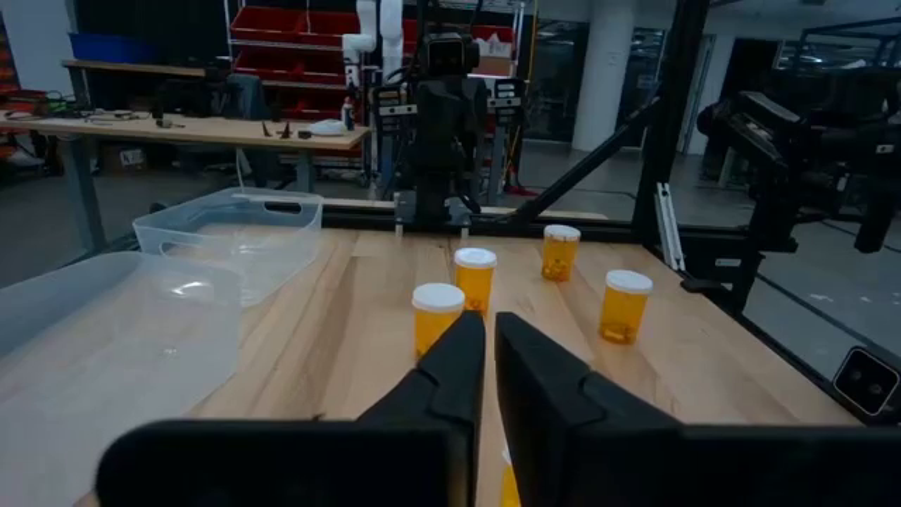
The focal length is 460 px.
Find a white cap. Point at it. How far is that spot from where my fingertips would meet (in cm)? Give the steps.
Where the fingertips would meet: at (496, 338), depth ≈ 11.0 cm
White cap: at (439, 297), depth ≈ 39.1 cm
Ahead = object depth − fingertip depth = 39.1 − 11.0 = 28.1 cm
Right of the fingertips ≈ -2.2 cm
Down from the fingertips ≈ 1.5 cm
Distance = √(ahead² + right² + down²) = √(28.1² + (-2.2)² + 1.5²) = 28.2 cm
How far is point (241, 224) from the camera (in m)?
0.70
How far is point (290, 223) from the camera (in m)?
0.70
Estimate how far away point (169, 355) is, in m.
0.39
